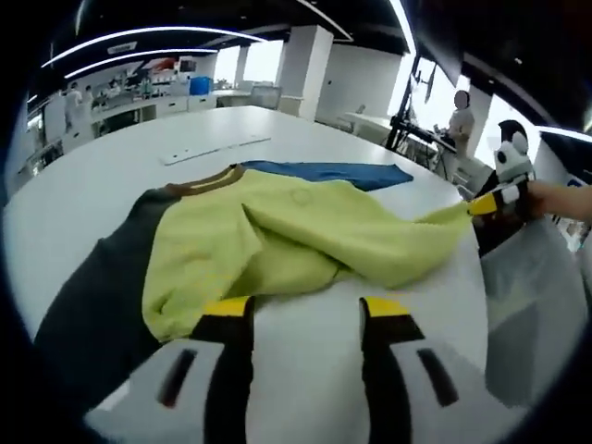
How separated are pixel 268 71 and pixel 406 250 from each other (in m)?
5.65

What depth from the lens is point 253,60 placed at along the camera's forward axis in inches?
162.65

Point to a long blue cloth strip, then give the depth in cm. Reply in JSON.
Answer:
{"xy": [327, 172], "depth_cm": 36.5}

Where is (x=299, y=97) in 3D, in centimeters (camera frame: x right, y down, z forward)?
(-10.4, -233.0, 326.8)

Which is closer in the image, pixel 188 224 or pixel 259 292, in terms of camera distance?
pixel 259 292

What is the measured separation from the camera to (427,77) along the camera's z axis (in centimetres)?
118.3

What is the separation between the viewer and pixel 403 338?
0.07 metres

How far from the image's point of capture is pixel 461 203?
0.772 feet

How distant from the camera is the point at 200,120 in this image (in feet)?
1.95

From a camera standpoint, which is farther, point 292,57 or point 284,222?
point 292,57

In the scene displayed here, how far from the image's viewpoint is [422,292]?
0.596 feet

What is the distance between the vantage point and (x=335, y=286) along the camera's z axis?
17.2 cm

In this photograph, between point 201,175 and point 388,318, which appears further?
point 201,175

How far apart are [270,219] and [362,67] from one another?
518.2 cm

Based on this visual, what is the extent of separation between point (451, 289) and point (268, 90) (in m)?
2.86

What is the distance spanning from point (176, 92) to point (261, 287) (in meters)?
2.97

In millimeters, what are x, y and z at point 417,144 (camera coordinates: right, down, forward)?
(1285, -832, 1839)

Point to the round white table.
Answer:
(111, 175)

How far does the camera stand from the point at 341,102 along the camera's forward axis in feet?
13.82
